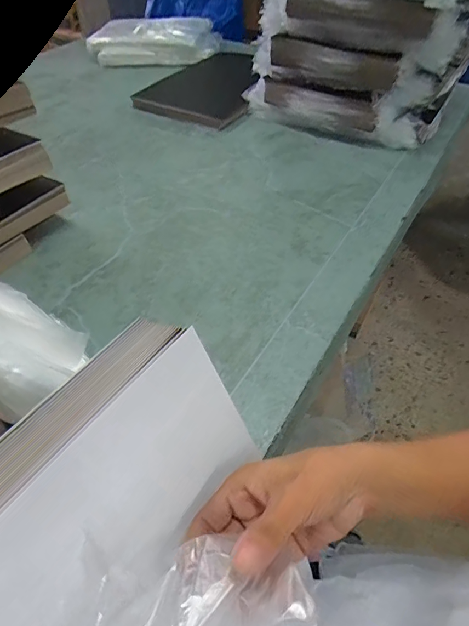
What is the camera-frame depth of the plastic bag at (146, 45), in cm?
122.3
